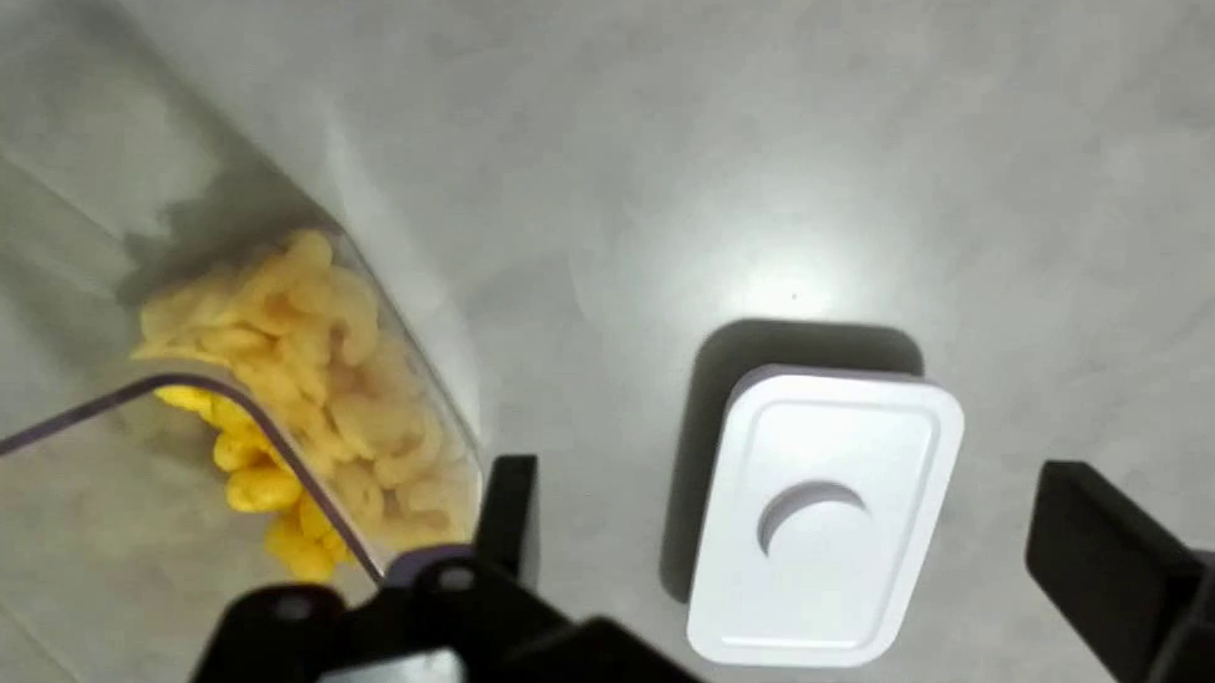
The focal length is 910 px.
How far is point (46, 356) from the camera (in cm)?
38.5
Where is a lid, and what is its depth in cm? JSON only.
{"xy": [840, 439], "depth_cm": 39.6}
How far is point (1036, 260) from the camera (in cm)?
40.1
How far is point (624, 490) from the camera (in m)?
0.439
